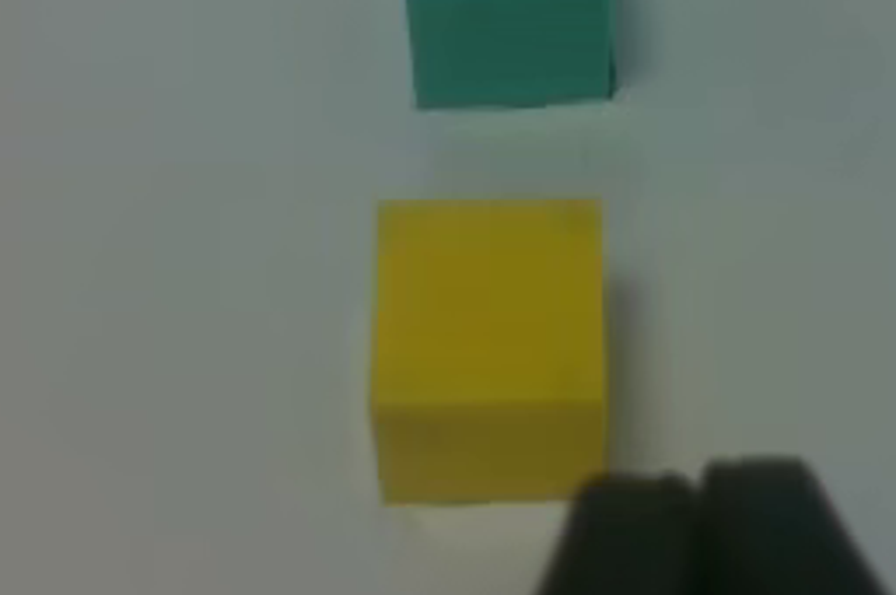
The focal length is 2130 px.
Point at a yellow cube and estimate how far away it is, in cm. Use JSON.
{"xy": [488, 362], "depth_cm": 36.1}
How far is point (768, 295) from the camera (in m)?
0.416
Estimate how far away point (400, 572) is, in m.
0.378
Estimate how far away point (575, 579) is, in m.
0.101
